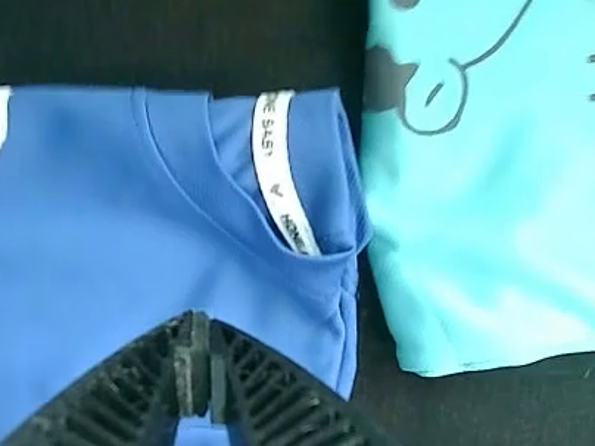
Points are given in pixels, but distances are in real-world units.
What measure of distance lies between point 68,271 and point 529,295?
15.6 cm

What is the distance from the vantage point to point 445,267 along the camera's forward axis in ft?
0.731

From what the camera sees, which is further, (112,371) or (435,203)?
(435,203)

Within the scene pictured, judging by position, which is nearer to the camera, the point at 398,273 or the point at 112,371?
the point at 112,371

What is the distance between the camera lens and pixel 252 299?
9.10 inches

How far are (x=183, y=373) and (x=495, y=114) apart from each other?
14.8 cm

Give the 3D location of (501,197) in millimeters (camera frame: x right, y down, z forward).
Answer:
(67, -8, 224)

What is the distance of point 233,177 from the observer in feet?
0.708

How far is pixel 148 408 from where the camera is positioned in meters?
0.103

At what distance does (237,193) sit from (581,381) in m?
0.155

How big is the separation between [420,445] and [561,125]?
0.130 m

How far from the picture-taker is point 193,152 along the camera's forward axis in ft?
0.706

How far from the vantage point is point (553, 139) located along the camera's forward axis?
0.225 meters

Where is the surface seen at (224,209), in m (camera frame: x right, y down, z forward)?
(-0.024, -0.004, 0.220)

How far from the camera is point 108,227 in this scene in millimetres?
229

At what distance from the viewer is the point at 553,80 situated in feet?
0.714

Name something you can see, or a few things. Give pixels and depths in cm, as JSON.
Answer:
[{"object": "folded cyan shirt", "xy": [532, 165], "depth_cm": 21.9}]
